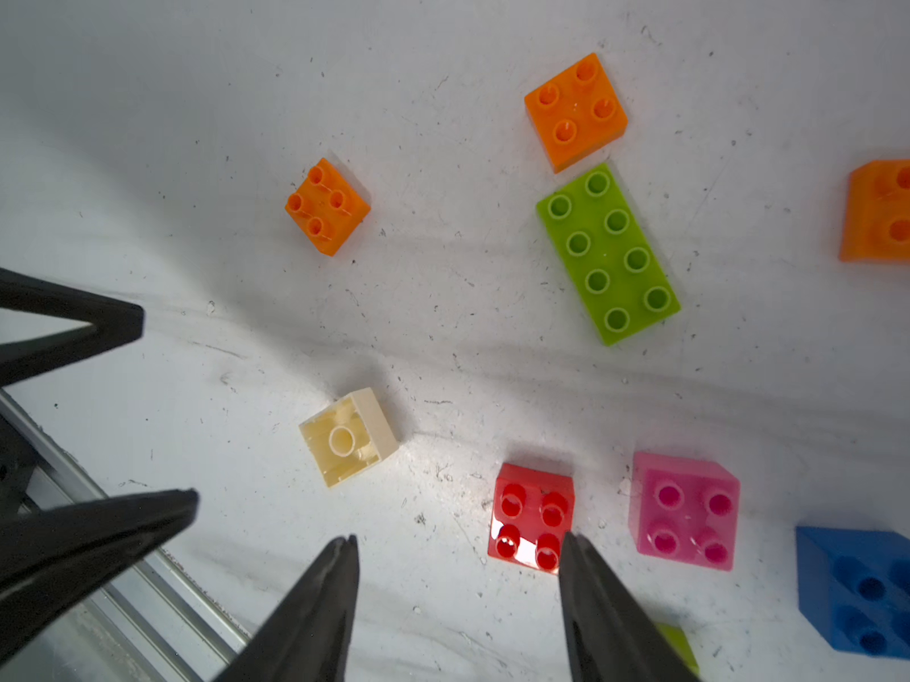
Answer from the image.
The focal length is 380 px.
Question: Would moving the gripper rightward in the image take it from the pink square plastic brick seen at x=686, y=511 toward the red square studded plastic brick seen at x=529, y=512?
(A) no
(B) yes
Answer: (A)

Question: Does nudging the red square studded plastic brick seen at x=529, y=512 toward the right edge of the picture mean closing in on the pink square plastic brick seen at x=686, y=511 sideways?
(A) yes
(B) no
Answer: (A)

